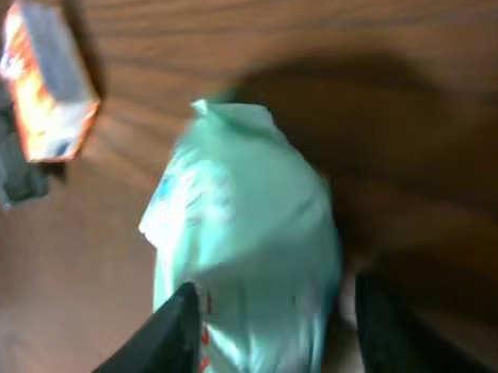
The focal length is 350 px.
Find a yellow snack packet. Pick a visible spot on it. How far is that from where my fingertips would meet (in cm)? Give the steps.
Where the fingertips would meet: at (265, 306), depth ≈ 9.5 cm
Yellow snack packet: at (41, 68), depth ≈ 16.9 cm
Ahead = object depth − fingertip depth = 16.9 − 9.5 = 7.4 cm
Right of the fingertips ≈ -11.1 cm
Down from the fingertips ≈ -9.0 cm
Total distance = √(ahead² + right² + down²) = √(7.4² + (-11.1)² + (-9.0)²) = 16.1 cm
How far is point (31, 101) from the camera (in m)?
0.170
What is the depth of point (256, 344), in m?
0.085
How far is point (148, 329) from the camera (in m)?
0.068
